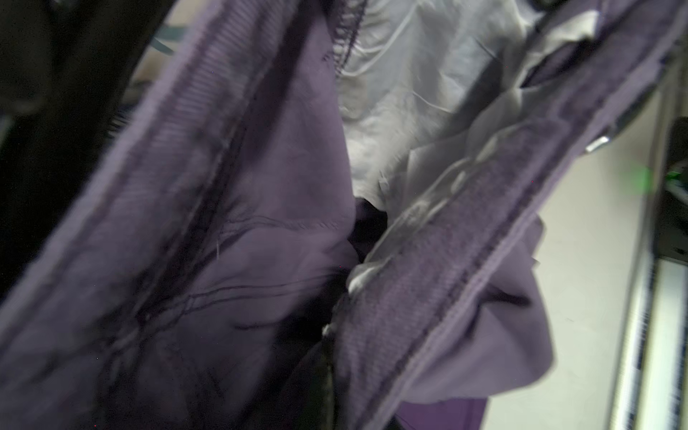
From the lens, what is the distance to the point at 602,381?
274 millimetres

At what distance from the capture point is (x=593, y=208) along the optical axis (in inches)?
13.39

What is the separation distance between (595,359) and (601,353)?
0.033ft

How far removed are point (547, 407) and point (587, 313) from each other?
0.117 meters

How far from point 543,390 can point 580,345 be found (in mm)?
68

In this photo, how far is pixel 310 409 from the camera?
62mm

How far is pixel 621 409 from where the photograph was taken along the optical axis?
26.1 centimetres

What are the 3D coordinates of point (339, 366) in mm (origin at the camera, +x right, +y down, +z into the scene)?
(-1, 45, 74)

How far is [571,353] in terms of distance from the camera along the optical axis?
0.958 ft

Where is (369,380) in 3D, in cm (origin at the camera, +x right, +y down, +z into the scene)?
(0.8, 4.4, 6.8)

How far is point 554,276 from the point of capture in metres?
0.327

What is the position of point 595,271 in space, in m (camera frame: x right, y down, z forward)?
(0.328, 0.075, 0.313)

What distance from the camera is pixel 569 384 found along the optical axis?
0.927 feet

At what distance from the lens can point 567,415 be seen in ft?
0.899

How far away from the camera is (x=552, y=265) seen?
332 millimetres
